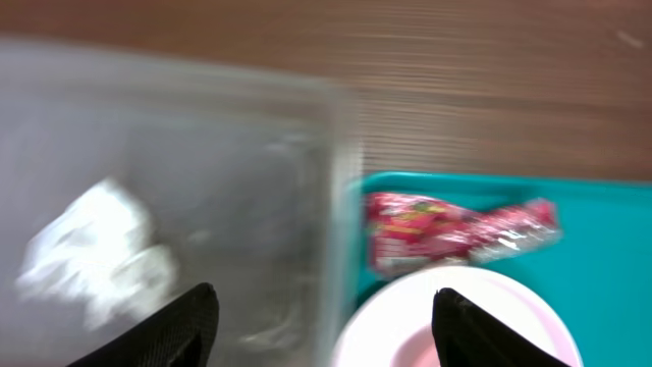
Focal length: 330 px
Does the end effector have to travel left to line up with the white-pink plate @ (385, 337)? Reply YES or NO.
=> NO
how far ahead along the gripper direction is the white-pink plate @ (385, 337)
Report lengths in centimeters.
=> 9.9
